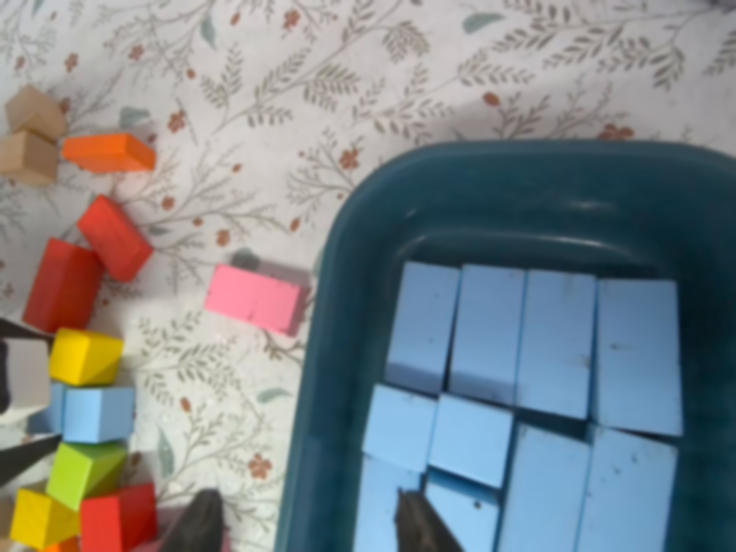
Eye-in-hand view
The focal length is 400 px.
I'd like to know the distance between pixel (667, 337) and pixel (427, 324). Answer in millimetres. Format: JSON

{"estimate_mm": 97}

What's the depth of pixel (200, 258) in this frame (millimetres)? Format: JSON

{"estimate_mm": 262}

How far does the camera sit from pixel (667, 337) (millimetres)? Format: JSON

{"estimate_mm": 189}

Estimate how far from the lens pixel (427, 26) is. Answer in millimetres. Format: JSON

{"estimate_mm": 260}

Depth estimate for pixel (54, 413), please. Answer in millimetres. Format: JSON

{"estimate_mm": 226}

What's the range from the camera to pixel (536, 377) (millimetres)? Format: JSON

{"estimate_mm": 194}

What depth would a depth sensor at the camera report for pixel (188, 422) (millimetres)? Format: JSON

{"estimate_mm": 241}

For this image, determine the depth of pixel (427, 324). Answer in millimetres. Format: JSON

{"estimate_mm": 208}

